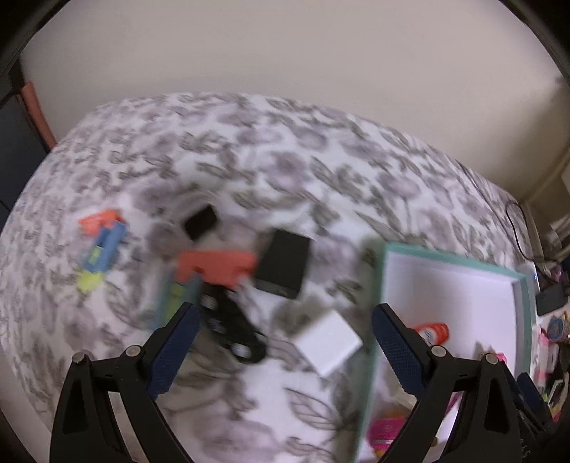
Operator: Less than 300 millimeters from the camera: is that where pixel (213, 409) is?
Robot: yes
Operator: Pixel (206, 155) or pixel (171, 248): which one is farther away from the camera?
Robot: pixel (206, 155)
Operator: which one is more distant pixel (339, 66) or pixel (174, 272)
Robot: pixel (339, 66)
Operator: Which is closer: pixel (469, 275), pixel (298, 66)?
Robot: pixel (469, 275)
